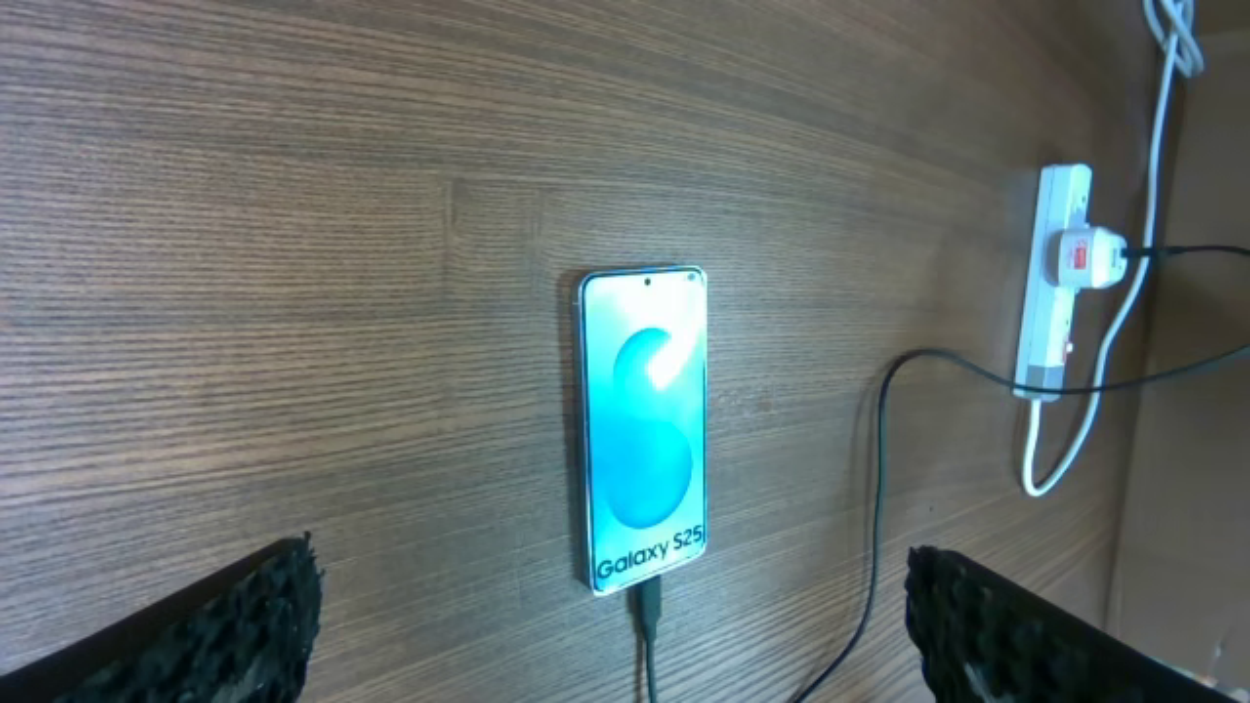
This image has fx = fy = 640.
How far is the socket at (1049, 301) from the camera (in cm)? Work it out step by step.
Real span ≈ 18.9 cm
Endpoints: (1039, 386), (1067, 165)
Span in the image = sqrt((1067 - 1039)^2 + (386 - 165)^2) = 223 px
Distance from the camera = focal length * real span / span in the image = 640 * 18.9 / 223 = 54.2 cm
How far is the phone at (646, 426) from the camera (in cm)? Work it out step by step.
Real span ≈ 14.4 cm
Endpoints: (640, 270), (653, 574)
Span in the image = sqrt((653 - 640)^2 + (574 - 270)^2) = 304 px
Distance from the camera = focal length * real span / span in the image = 640 * 14.4 / 304 = 30.3 cm
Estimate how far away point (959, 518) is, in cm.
52.3
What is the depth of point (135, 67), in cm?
17.2
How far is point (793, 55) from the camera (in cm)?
33.0
